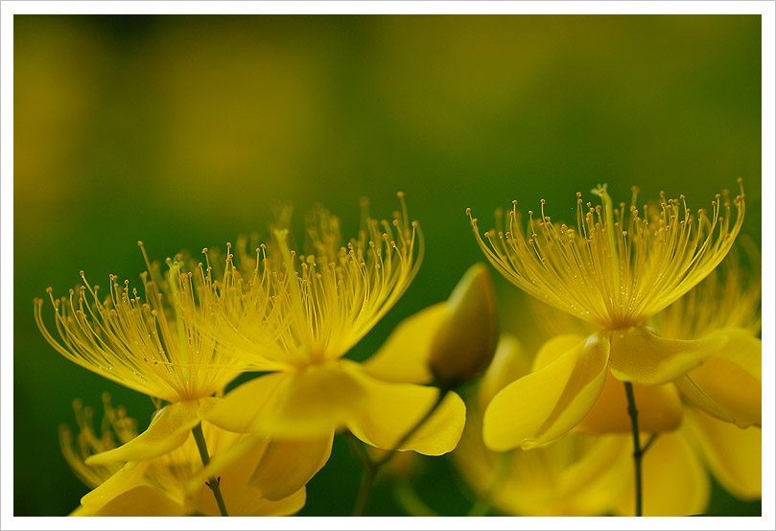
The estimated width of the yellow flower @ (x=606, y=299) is 5.1 cm.
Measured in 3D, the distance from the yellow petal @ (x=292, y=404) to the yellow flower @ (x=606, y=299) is 4.9 cm.
